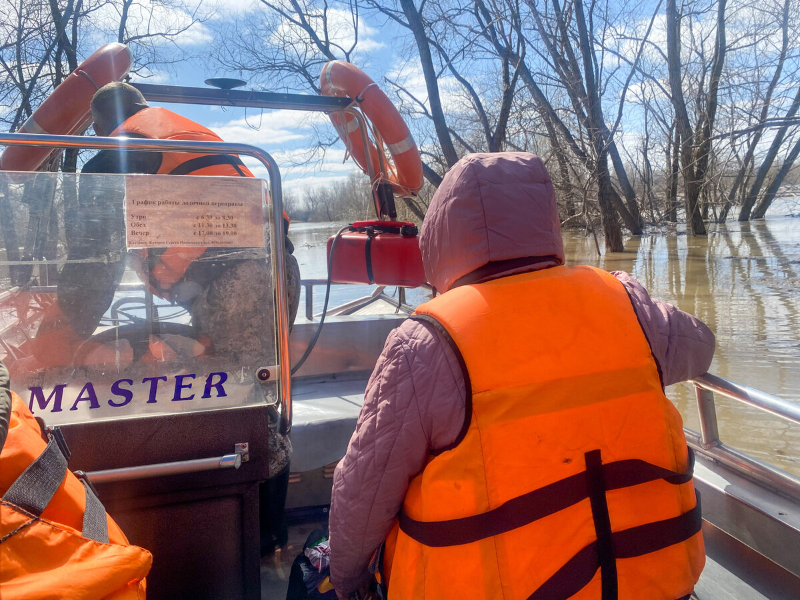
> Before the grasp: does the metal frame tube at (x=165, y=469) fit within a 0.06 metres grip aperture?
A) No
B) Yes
B
